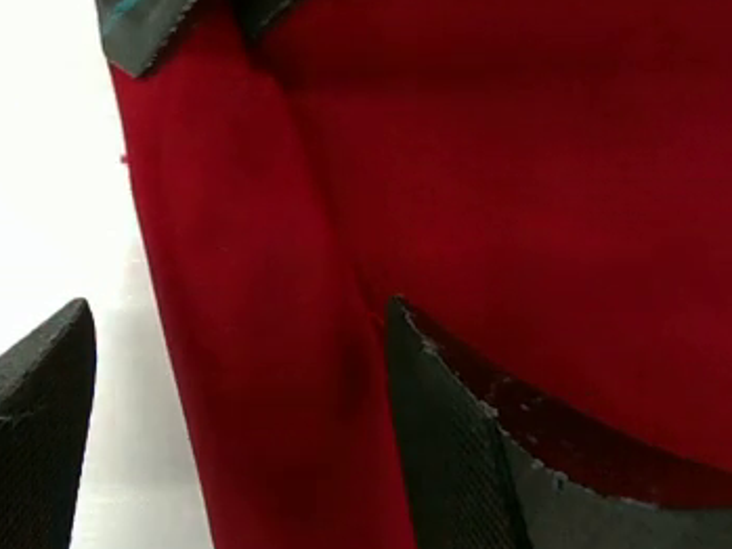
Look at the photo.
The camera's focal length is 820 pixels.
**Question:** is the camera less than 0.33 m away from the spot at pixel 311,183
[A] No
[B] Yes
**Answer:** B

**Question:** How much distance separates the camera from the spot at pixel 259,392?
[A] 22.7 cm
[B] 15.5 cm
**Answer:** B

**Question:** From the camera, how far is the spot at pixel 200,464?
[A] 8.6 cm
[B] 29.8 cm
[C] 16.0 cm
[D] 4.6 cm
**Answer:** C

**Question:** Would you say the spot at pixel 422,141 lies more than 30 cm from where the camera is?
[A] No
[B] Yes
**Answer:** A

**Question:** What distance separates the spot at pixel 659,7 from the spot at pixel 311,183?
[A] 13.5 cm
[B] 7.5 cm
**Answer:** B

